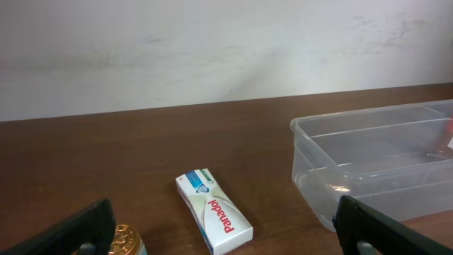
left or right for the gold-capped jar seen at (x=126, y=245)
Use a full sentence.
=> The gold-capped jar seen at (x=126, y=245) is positioned to the gripper's left.
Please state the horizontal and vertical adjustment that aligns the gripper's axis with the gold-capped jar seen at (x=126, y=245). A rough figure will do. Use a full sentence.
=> The in-plane displacement from the gripper axis to the gold-capped jar seen at (x=126, y=245) amounts to 9 cm to the left and 12 cm down.
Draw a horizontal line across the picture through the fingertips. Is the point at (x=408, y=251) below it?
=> Yes.
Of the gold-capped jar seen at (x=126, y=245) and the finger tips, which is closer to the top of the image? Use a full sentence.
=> The finger tips are nearer the top of the image than the gold-capped jar seen at (x=126, y=245).
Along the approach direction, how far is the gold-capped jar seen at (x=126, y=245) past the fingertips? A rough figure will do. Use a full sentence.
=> The fingertips would draw even with the gold-capped jar seen at (x=126, y=245) after a forward move of 7 cm.
